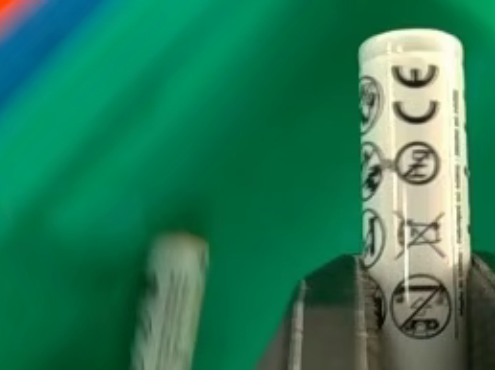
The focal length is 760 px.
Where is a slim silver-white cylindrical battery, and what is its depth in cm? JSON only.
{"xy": [415, 221], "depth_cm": 9.3}
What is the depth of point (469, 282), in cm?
9.1
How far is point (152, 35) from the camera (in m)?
0.113
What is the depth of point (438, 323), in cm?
9.1
